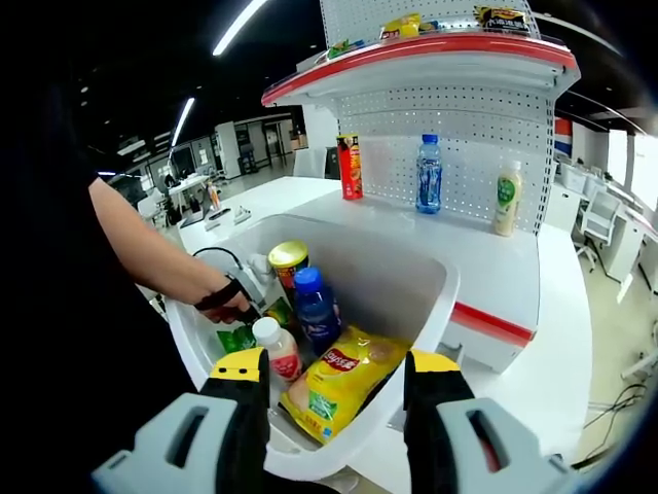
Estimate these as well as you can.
Prompt: What's the depth of pixel (222, 153) in this frame (metres)? Digits only.
Response: 5.783

Prompt: Could you estimate how far pixel (245, 133) is from the camera (metres)? Digits only.
Response: 5.887

Prompt: i need the depth for pixel (414, 197)
Report lengths in metres. Digits only.
Response: 0.625

Prompt: Work out how far pixel (417, 289) is from the camera's viewpoint. Report lengths in metres. Digits only.
Response: 0.293

Prompt: the depth at pixel (452, 315) (metres)? Digits only.
Response: 0.271

Prompt: Could you estimate how far pixel (350, 292) is from the camera (metres)? Digits only.
Response: 0.393

